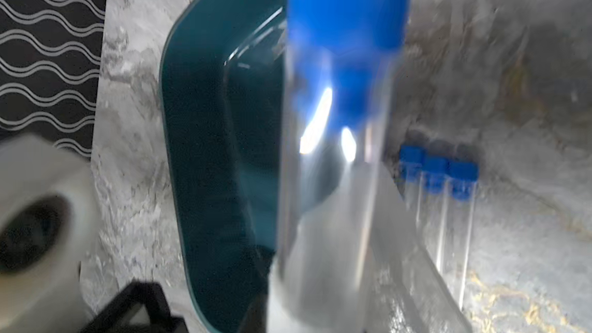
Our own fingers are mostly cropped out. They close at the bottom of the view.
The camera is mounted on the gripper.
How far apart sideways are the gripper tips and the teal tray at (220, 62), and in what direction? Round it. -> 9 centimetres to the left.
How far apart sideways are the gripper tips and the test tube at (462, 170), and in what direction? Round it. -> 9 centimetres to the right.
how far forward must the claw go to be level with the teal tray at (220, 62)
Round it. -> 28 centimetres.
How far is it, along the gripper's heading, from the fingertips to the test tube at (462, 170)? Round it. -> 10 centimetres.
